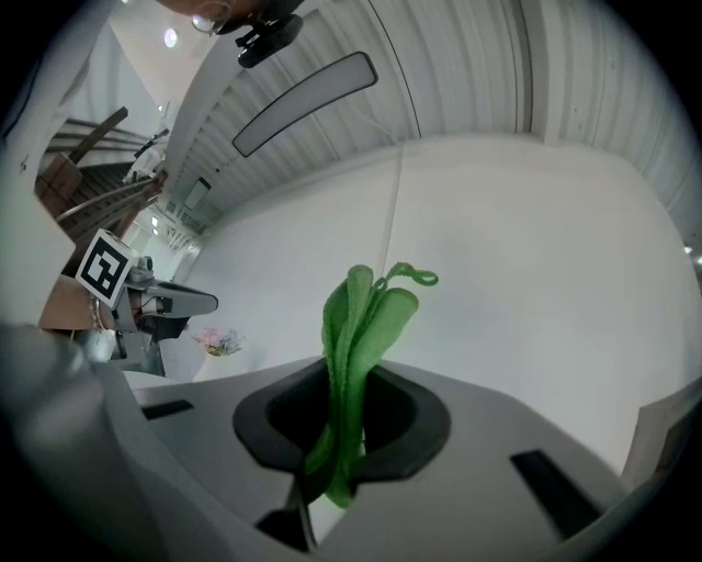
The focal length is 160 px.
Q: What is the depth value of point (287,210)? (in mm)
A: It's 1238 millimeters away.
Q: So how far away from us is point (350,257) in this picture? (in mm)
A: I'd estimate 695 millimeters.
Q: I wonder if point (443,136) is further away from the camera than point (274,203).
A: No.
Q: Verify: point (242,329) has smaller depth from the camera than point (309,142).
A: Yes.
